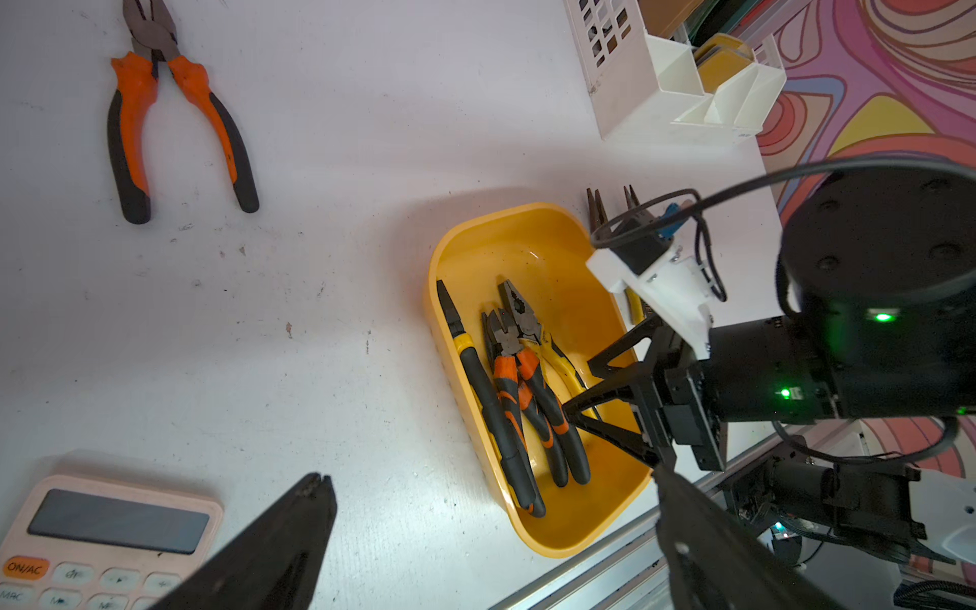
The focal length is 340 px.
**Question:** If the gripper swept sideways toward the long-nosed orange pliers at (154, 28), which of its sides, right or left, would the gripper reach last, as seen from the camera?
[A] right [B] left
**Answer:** B

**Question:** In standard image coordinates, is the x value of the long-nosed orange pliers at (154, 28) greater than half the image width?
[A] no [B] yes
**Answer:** A

